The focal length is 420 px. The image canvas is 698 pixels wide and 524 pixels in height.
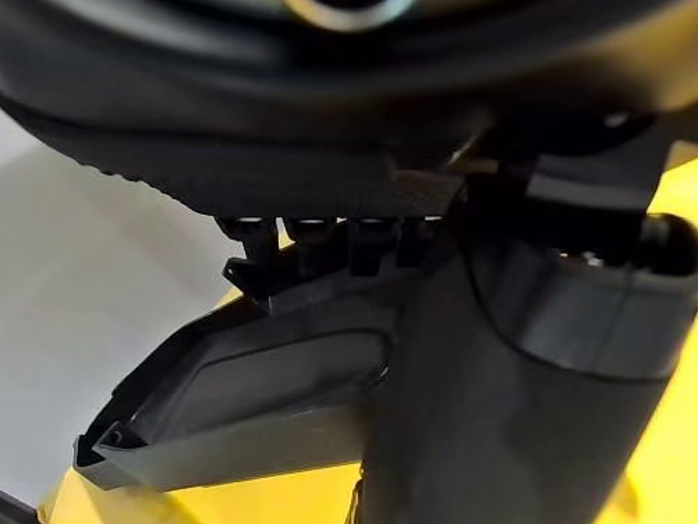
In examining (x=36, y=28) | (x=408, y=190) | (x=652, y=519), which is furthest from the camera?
(x=652, y=519)

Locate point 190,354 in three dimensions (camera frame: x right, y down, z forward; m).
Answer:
(-0.052, 0.031, 0.137)

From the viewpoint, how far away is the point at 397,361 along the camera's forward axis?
69 millimetres

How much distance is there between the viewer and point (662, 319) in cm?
4.5

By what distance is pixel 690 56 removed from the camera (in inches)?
1.74

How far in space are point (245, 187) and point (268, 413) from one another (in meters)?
0.06

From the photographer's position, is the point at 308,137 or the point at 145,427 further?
the point at 145,427

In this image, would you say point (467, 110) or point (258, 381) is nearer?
point (467, 110)

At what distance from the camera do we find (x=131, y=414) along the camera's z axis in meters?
0.14

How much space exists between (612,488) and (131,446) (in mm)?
130

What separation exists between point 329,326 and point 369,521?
2.08 inches

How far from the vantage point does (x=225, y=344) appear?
0.13m

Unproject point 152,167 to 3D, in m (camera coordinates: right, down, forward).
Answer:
(-0.029, -0.014, 0.063)

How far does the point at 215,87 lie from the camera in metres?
0.05

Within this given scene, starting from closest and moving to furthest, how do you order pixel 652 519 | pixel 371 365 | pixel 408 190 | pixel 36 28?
pixel 36 28 < pixel 408 190 < pixel 371 365 < pixel 652 519

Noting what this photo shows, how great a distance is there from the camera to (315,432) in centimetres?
10.0

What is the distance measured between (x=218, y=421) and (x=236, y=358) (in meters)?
0.02

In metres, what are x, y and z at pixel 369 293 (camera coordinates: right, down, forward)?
(0.006, 0.009, 0.121)

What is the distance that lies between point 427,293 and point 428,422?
1.9 centimetres

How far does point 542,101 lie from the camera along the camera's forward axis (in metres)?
0.05

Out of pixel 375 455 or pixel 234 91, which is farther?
pixel 375 455

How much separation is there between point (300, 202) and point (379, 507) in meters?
0.06

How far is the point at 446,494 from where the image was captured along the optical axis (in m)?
0.06
